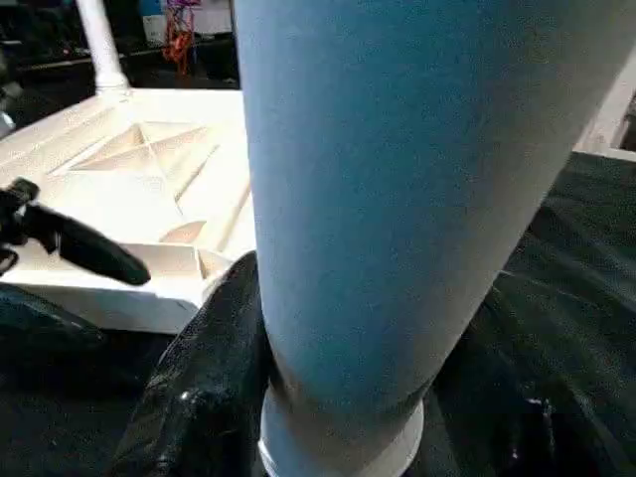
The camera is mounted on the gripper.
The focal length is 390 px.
Which is farther from the spot the photo was taken from, the surface at <169, 308> or the pale tubular leg at <397, 199>? Reply in plain English.
Answer: I think the surface at <169, 308>.
Give the depth of the surface at <241, 339> relative to the camera. I need it in cm. Reply in plain English.
Answer: About 7cm from the camera.
The surface at <275, 166> is how far from the camera, in cm? Reply in plain English.
Answer: The depth is 5cm.
Could you estimate how far the surface at <219, 399> is from the camera, in cm? Reply in plain English.
Answer: Roughly 6cm.
From where this photo was taken, how far away is the surface at <516, 214>, in cm? Reply in plain English.
Answer: I'd estimate 5cm.
